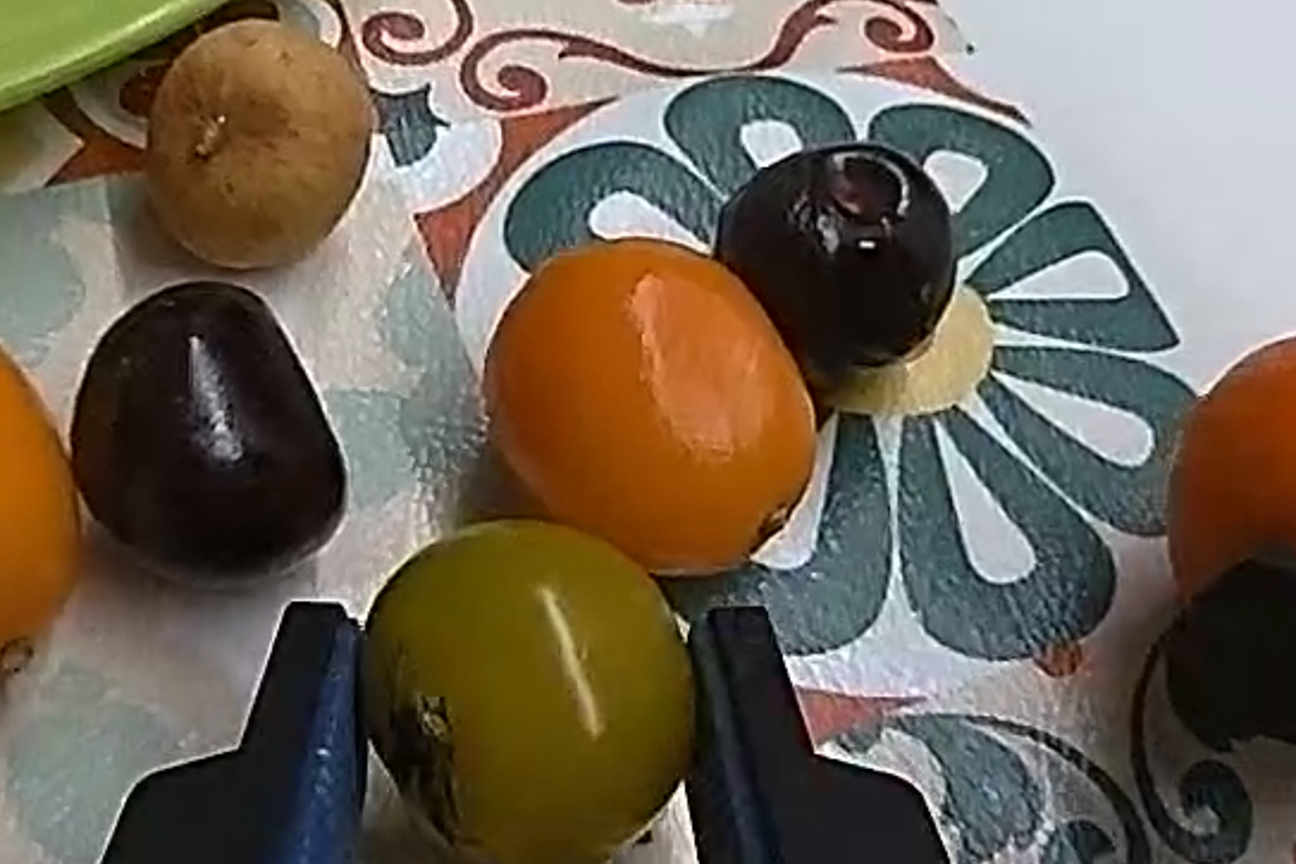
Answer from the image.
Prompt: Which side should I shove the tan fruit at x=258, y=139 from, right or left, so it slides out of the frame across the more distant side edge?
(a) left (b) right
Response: (a)

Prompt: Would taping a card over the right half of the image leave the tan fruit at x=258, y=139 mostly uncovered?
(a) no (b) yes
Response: (b)

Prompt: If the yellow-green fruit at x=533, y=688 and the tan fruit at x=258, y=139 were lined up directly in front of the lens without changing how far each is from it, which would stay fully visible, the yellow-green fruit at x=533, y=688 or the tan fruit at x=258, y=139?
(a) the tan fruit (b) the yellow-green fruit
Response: (b)

